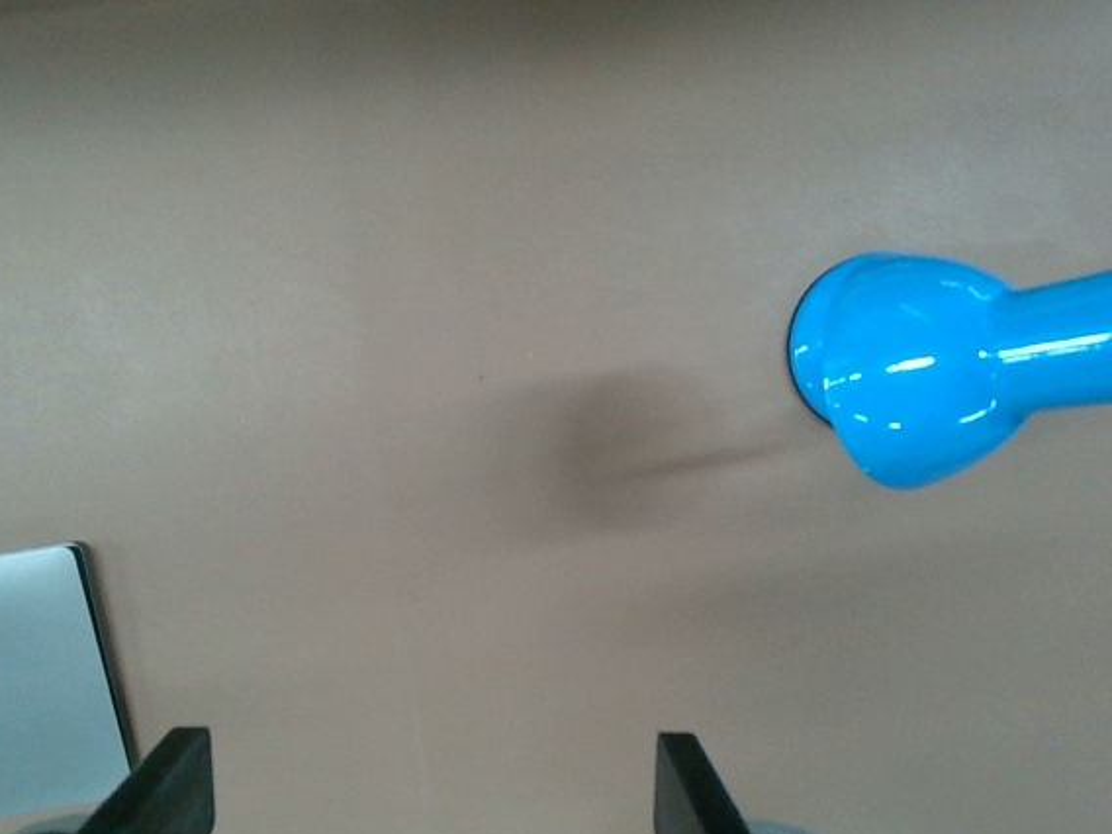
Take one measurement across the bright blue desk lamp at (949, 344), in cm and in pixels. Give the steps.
Real size ≈ 10.3 cm
Edges: (949, 261), (949, 476)
Size in the image = 476 - 261 = 215 px
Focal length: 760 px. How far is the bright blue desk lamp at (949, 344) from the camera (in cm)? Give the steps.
Depth = focal length × real size / size in the image = 760 × 10.3 / 215 = 36.4 cm
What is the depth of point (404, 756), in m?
0.621
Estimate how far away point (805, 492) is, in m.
0.608
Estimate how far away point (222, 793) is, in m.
0.619
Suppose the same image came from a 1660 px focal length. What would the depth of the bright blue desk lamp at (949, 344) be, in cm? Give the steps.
Depth = focal length × real size / size in the image = 1660 × 10.3 / 215 = 79.5 cm
